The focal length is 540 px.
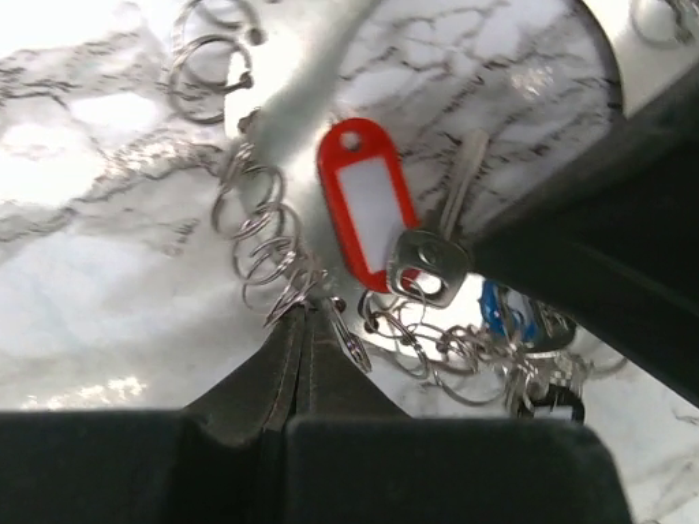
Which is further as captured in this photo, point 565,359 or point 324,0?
point 565,359

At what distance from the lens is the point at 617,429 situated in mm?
179

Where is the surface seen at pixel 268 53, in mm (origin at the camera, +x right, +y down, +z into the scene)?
(-22, -55, 140)

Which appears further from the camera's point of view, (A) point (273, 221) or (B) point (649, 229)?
(A) point (273, 221)

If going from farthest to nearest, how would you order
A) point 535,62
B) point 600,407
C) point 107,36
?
point 600,407, point 535,62, point 107,36

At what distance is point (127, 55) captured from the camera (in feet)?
0.437

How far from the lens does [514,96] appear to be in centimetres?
15.3

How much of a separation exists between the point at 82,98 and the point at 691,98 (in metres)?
0.131

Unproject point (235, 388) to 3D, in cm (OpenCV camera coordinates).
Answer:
(-1.9, 2.1, 9.0)

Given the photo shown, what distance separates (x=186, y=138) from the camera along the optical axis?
139mm

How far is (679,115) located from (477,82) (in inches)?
3.18

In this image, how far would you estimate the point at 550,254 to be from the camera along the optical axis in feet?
0.407

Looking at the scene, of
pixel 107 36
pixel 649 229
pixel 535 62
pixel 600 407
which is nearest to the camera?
pixel 649 229

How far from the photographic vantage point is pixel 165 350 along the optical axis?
14.8cm

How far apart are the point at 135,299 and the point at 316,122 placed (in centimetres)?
6.9

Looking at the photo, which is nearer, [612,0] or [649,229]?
[649,229]

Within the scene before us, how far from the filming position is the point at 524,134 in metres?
0.156

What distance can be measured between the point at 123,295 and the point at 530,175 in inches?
4.75

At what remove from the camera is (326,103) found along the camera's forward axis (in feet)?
0.474

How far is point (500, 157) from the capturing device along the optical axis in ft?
0.511

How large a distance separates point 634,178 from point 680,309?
3.1cm

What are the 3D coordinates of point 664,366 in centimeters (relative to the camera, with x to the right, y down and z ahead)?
(6.5, 2.2, 11.2)

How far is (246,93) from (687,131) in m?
0.102
